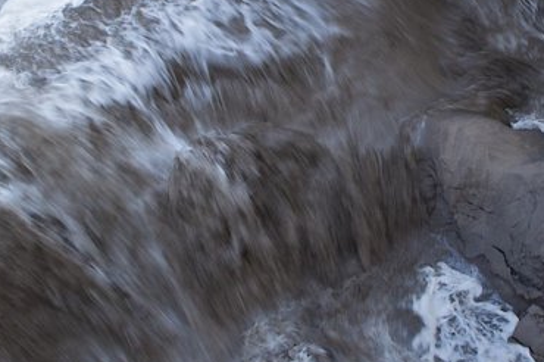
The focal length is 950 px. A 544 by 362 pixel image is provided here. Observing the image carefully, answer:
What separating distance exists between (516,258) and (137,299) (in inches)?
60.0

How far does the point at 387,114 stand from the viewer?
4.11m

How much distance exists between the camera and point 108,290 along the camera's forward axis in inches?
136

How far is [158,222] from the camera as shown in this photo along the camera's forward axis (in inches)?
144

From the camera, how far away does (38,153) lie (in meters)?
3.56

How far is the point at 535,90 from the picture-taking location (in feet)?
14.6

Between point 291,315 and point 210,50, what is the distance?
3.86ft

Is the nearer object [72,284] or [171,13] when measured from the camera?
[72,284]

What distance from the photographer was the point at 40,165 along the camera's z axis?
3531mm

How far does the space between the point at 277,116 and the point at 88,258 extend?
105 cm

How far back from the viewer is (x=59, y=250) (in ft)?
11.2

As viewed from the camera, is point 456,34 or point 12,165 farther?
point 456,34

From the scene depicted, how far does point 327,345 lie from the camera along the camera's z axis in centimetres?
373

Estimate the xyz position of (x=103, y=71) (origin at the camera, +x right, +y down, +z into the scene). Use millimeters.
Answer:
(-686, -447, 3851)

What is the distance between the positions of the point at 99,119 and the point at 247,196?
2.17ft

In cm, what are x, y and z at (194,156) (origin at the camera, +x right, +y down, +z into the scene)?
(-31, -10, 378)

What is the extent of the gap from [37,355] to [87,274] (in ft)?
1.13

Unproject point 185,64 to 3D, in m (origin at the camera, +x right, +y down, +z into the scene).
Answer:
(-0.36, -0.49, 4.00)

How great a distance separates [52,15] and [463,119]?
5.99ft

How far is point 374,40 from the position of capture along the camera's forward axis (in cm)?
431
